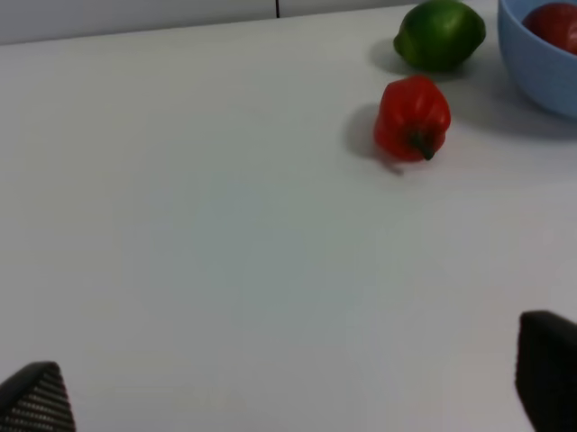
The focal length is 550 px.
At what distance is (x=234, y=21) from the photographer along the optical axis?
58.5 cm

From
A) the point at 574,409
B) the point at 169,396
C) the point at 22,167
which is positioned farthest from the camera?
the point at 22,167

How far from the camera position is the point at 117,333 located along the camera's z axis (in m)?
0.33

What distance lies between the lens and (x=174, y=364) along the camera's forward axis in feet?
1.04

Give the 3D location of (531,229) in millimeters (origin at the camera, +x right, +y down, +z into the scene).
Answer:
(164, 12, 373)

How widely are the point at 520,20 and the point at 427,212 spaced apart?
0.20 m

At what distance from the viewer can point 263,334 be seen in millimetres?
328

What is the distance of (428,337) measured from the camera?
322mm

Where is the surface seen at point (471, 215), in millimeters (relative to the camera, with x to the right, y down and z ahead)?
(128, 2, 384)

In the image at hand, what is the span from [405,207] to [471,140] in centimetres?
9.3

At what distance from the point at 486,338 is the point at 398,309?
52 millimetres

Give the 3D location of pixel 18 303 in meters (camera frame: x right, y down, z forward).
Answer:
(-0.170, 0.057, 0.350)

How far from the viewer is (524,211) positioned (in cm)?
38.4

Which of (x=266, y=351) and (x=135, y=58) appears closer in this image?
(x=266, y=351)

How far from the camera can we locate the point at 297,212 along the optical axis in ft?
1.28

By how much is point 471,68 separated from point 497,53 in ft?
0.13

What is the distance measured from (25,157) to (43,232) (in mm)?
89

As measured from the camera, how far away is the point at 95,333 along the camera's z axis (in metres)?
0.33

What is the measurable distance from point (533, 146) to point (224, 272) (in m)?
0.26

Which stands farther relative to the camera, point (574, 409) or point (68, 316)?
point (68, 316)

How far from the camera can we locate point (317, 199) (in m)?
0.40

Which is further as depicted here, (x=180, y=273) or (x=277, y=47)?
(x=277, y=47)

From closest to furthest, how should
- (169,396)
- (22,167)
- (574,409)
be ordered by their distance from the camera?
(574,409)
(169,396)
(22,167)
